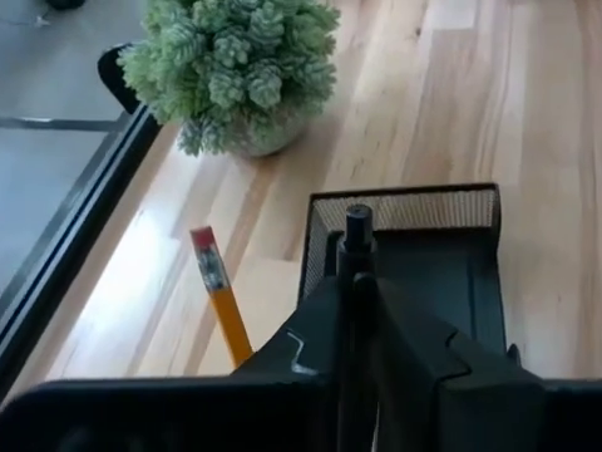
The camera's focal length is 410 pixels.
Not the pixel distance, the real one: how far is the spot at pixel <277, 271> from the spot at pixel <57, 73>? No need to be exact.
That's roughly 299 cm.

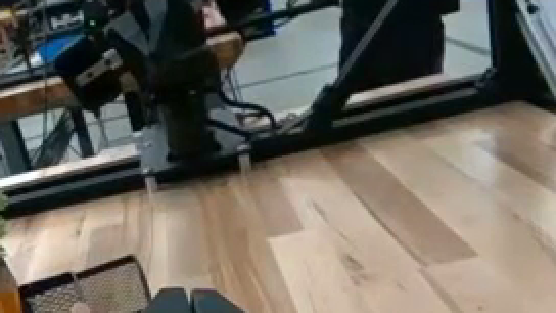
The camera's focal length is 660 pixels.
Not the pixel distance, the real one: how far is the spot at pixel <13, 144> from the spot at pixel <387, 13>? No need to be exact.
That's roughly 127 cm.

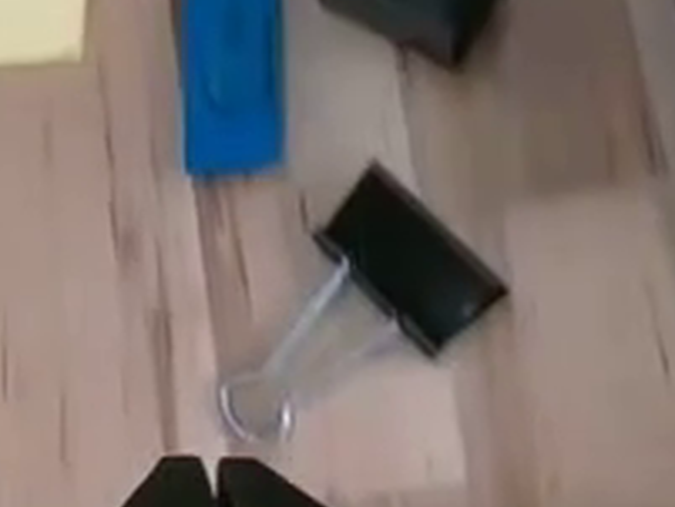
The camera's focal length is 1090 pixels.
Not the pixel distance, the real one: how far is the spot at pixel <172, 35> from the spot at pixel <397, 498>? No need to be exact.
That's roughly 11 cm.

